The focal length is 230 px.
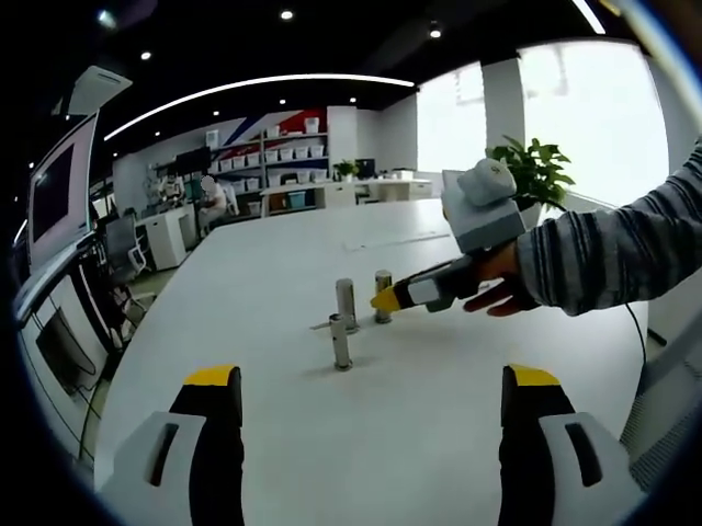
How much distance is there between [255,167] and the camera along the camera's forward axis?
419.9cm

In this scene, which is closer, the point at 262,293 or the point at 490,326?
the point at 490,326

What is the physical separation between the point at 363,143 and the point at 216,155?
3.544 meters

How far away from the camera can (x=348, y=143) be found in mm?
4831

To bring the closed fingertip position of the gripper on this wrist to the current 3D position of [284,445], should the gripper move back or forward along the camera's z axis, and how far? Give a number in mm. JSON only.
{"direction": "forward", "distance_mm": 19}

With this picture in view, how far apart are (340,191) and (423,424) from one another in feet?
9.542

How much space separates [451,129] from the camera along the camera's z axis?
312.8 centimetres

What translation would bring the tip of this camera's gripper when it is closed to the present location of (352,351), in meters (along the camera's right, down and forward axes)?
(-0.019, 0.031, 0.125)

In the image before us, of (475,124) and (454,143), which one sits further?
(454,143)

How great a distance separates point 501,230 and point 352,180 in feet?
10.942

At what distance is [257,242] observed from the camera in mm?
621

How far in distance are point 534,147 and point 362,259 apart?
0.794 m

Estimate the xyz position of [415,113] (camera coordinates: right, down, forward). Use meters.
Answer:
(0.976, -3.121, 3.839)

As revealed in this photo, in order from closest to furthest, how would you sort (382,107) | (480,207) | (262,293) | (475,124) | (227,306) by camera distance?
(480,207) < (227,306) < (262,293) < (475,124) < (382,107)

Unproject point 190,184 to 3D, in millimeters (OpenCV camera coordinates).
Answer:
(-2748, -1312, 2672)

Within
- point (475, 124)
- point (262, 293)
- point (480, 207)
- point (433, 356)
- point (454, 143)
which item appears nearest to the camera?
point (480, 207)

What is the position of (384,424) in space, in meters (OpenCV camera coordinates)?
(0.014, 0.126, 0.157)

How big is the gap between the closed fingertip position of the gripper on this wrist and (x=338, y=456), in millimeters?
86

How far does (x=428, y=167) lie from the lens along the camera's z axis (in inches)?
154.82

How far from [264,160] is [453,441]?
5.223 meters

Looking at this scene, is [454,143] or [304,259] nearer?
[304,259]

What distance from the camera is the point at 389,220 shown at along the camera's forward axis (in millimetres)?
795

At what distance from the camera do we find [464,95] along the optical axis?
2.611 m

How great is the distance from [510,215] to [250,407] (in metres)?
0.280

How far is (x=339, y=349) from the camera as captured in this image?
20.4 centimetres

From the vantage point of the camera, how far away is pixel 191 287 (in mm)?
372

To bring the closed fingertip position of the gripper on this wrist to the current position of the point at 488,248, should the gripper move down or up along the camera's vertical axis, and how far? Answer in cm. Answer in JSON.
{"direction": "up", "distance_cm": 7.6}
